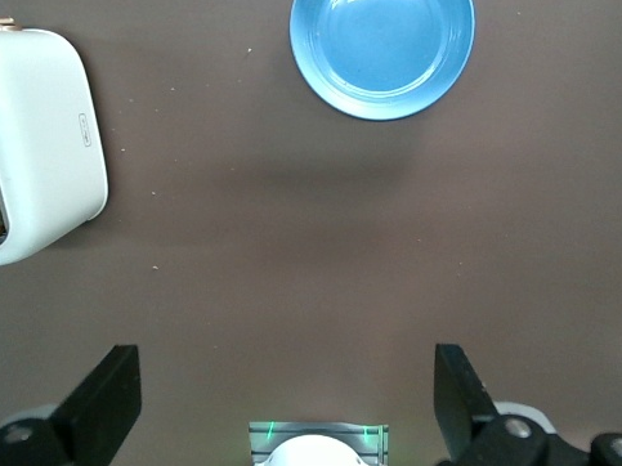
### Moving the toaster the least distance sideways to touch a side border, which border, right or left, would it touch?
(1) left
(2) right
(1)

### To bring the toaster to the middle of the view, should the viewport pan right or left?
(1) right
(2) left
(2)

